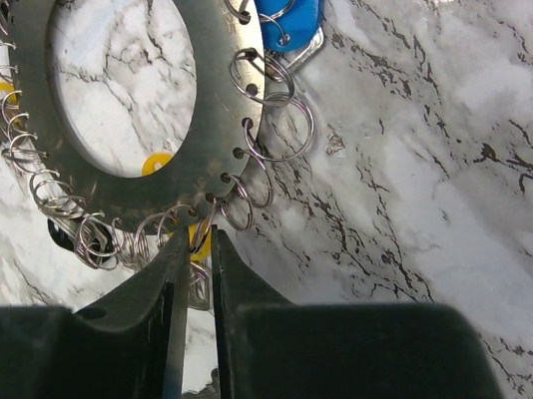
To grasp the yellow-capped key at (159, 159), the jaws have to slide left.
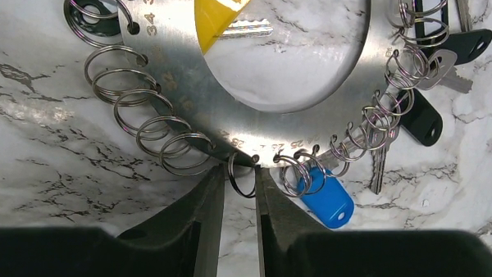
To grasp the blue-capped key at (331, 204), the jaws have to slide right.
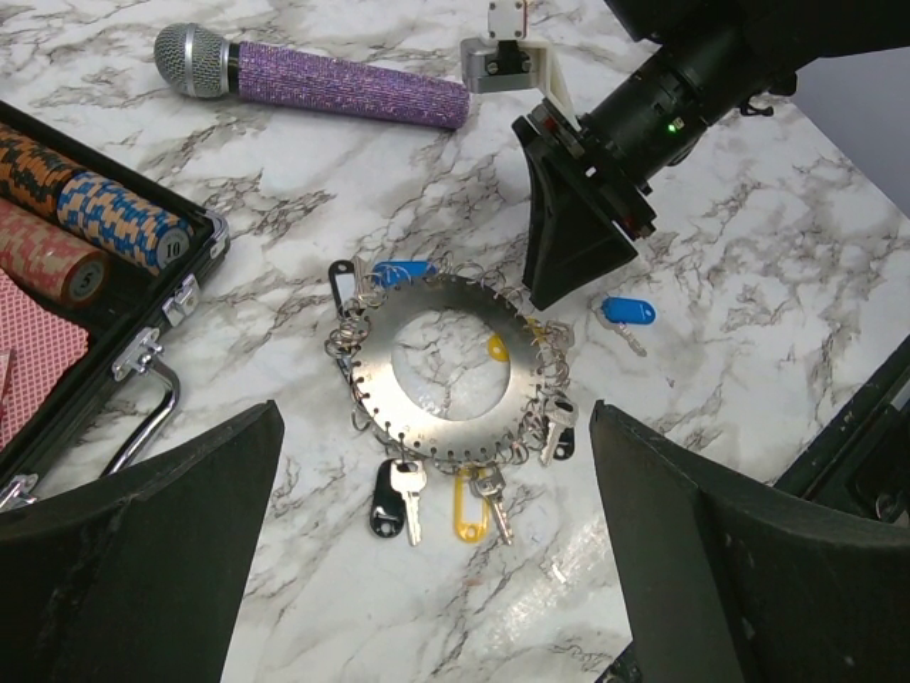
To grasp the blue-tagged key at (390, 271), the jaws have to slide left.
